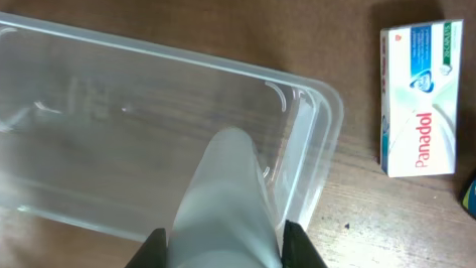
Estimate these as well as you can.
Please tell me the depth of the container at (56, 119) as seen from the camera. Tell me briefly.
Maybe 32.3cm.

What is the longest measurement of the box at (419, 46)? Answer in a sentence.
I make the box at (419, 46) about 12.1cm.

